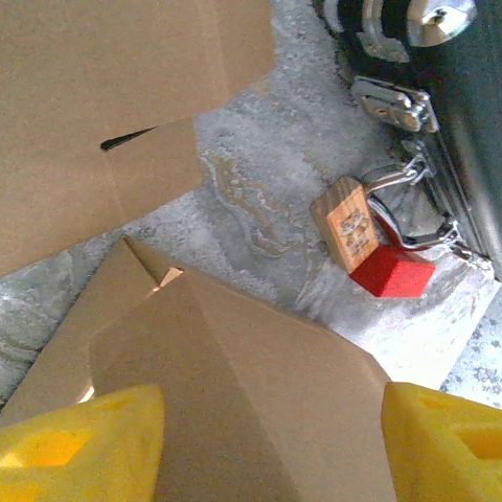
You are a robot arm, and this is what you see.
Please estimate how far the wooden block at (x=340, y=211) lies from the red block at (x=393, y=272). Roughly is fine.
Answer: about 3 inches
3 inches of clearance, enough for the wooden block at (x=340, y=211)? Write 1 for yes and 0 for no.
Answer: 1
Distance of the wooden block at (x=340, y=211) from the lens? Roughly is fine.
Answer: about 9 inches
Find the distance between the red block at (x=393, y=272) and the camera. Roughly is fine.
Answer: about 11 inches
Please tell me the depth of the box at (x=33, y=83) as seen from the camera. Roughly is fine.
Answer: about 5 inches
